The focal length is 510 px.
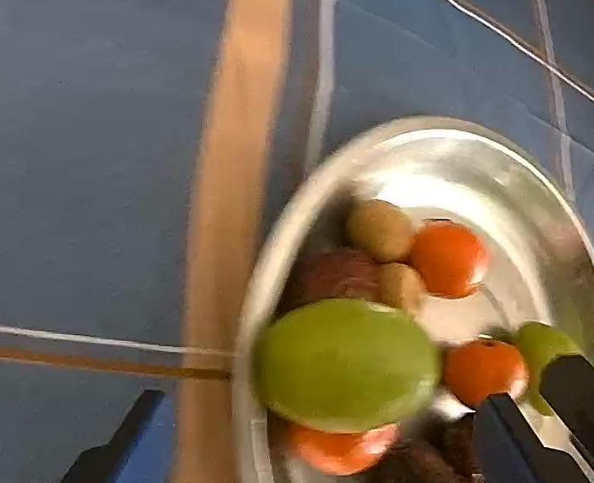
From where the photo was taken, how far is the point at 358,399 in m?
0.133

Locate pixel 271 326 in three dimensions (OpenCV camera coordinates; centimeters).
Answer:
(-0.8, 2.5, 14.8)

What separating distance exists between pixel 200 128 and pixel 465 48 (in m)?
0.177

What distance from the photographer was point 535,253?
25.7cm

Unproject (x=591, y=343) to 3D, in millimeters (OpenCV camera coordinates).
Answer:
(167, 57, 253)

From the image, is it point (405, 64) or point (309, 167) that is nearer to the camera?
point (309, 167)

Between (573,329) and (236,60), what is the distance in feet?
0.748

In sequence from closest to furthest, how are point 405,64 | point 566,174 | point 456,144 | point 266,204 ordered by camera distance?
point 266,204 → point 456,144 → point 405,64 → point 566,174

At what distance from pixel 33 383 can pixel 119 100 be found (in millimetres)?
100

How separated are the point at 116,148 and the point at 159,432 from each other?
0.339 ft

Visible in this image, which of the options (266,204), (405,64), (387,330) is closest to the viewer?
(387,330)

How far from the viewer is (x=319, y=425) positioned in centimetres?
13.8

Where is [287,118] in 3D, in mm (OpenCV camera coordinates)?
(-4, -49, 198)

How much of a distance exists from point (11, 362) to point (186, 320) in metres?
0.061

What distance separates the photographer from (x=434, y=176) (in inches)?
8.73

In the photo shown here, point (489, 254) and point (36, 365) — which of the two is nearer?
point (36, 365)

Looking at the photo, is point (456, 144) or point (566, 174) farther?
point (566, 174)

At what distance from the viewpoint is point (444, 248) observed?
199 mm

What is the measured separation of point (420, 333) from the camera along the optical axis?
0.466 feet

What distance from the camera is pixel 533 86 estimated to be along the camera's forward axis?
0.306 meters

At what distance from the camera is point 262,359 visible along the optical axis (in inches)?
5.59

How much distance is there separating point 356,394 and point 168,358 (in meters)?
0.067

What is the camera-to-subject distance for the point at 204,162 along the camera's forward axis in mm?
181
